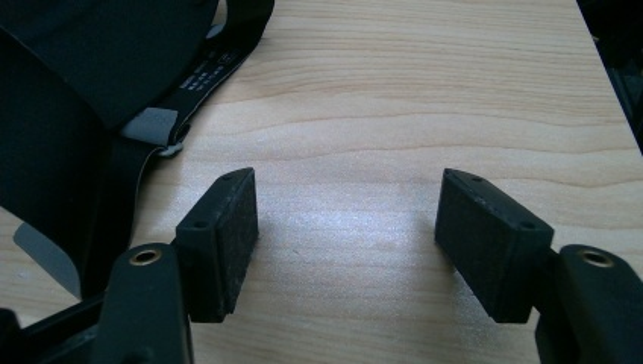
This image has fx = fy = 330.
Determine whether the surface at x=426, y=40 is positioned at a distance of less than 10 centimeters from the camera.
No.
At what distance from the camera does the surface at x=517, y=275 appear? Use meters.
0.067
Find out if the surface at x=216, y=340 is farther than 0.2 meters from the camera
No.
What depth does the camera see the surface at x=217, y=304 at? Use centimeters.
6.8
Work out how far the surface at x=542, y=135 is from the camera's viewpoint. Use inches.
5.2
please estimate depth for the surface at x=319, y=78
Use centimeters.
14.5
